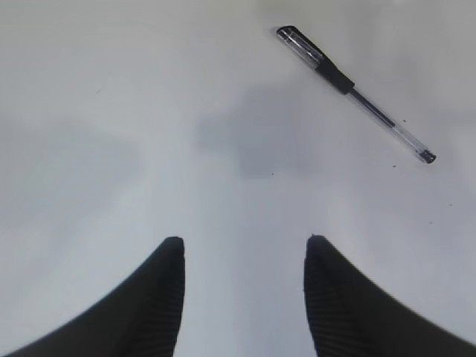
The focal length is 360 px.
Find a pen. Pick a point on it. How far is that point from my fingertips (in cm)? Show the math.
Where the fingertips would meet: pixel (244, 262), depth ≈ 12.0 cm
Pen: pixel (291, 36), depth ≈ 26.7 cm
Ahead = object depth - fingertip depth = 26.7 - 12.0 = 14.7 cm
Right of the fingertips ≈ 3.7 cm
Down from the fingertips ≈ -12.6 cm
Total distance = √(ahead² + right² + down²) = √(14.7² + 3.7² + (-12.6)²) = 19.7 cm
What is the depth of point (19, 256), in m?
0.24
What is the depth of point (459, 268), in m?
0.28
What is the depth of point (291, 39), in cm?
26.7
